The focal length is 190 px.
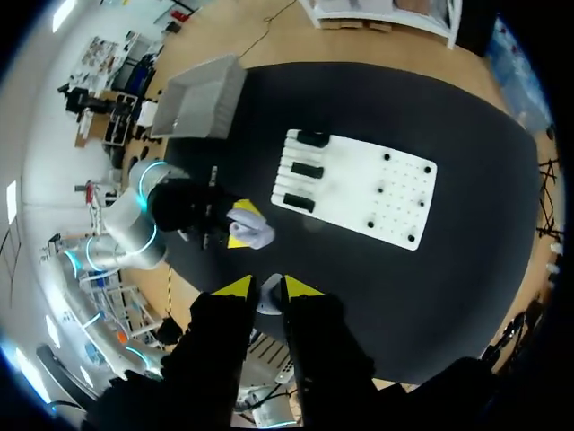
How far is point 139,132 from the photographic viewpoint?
211.8 cm

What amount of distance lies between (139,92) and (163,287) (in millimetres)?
3453

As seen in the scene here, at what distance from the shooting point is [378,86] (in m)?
0.275

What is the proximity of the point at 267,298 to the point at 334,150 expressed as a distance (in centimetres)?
29.8

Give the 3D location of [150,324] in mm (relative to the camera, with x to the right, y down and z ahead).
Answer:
(-2061, 1894, 2182)

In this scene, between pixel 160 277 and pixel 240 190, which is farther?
pixel 160 277

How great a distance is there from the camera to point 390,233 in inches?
11.05

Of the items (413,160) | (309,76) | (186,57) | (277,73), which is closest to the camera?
(413,160)

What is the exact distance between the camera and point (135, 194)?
0.319m

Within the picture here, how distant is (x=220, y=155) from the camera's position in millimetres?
459

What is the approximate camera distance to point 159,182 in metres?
0.283

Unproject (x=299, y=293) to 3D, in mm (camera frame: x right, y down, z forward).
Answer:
(11, 41, 86)

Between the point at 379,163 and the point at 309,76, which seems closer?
the point at 379,163

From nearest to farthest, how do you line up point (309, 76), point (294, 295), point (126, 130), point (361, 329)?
point (294, 295)
point (361, 329)
point (309, 76)
point (126, 130)

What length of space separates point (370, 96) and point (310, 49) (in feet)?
4.250

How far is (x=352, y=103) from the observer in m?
0.304

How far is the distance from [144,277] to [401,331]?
322.9 centimetres

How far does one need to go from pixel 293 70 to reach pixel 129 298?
14.201 ft

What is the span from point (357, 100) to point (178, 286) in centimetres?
226.9

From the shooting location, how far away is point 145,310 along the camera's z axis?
228.9 cm

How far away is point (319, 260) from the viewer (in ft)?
1.143

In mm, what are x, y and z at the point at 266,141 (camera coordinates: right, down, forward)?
(-19, -148, 395)

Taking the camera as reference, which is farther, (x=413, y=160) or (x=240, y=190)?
(x=240, y=190)
